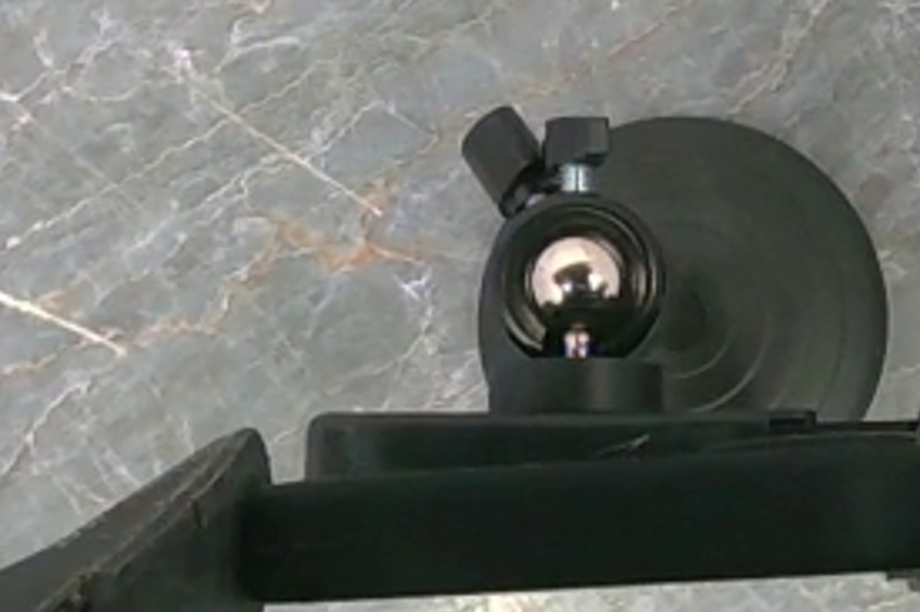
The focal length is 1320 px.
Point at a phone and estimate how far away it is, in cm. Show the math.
Position in the image: (610, 510)
Edges: (604, 457), (611, 588)
Apparent size = sqrt((611 - 604)**2 + (588 - 457)**2) = 131 px
Physical size ~ 1.2 cm
Depth = focal length * physical size / apparent size = 1320 * 1.2 / 131 = 12.1 cm
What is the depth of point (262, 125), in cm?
39.0
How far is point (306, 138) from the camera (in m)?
0.388
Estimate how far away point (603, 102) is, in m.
0.376
